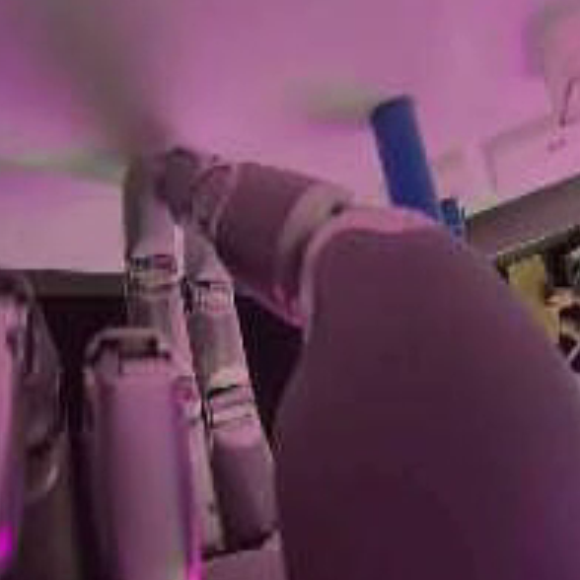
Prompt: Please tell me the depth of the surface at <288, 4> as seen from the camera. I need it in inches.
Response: around 3.7 in

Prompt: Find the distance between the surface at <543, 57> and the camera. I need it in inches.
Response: around 5.3 in

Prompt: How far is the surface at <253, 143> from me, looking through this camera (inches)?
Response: around 6.0 in

